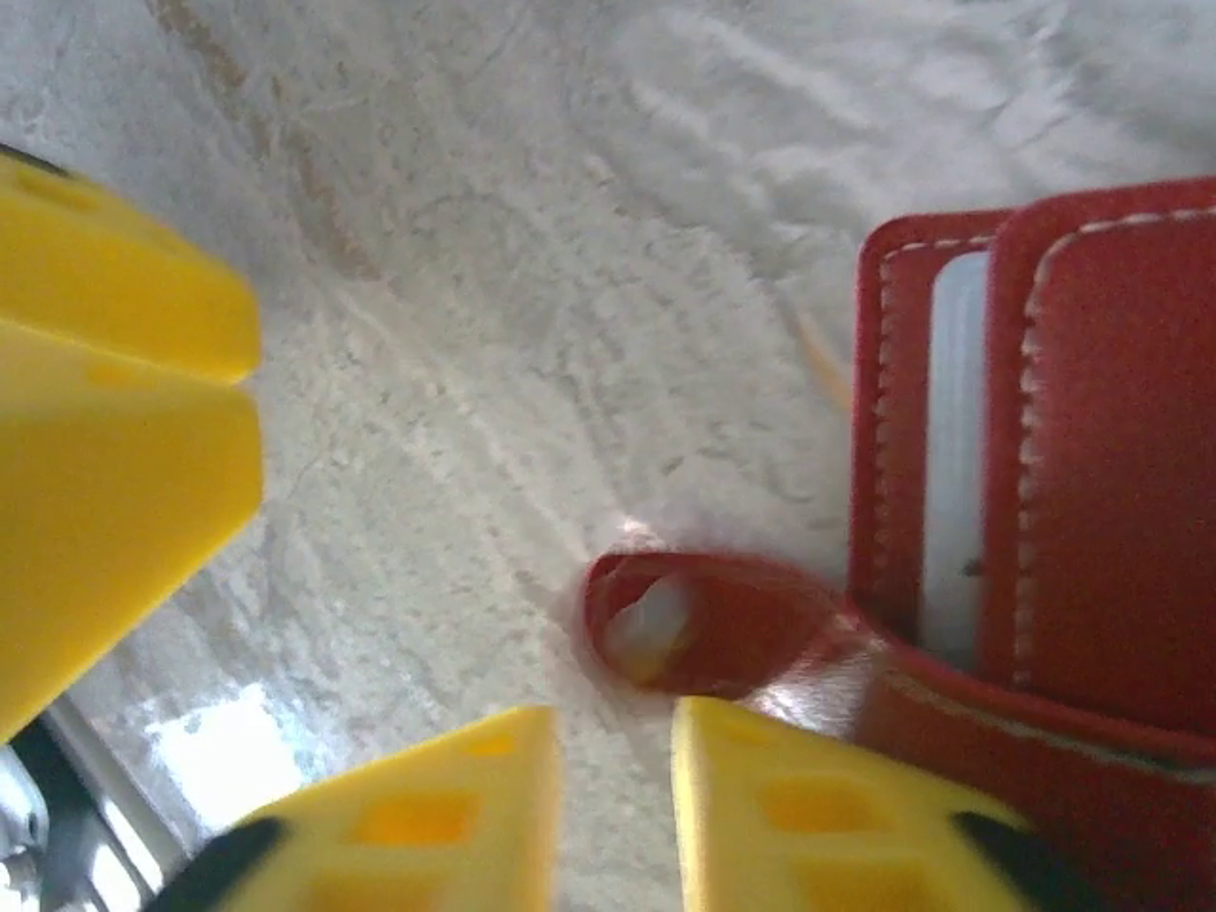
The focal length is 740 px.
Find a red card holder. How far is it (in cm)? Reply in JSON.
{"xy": [1083, 721], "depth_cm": 6.2}
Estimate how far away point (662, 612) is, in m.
0.102
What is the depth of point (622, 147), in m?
0.101
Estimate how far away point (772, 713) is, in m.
0.094
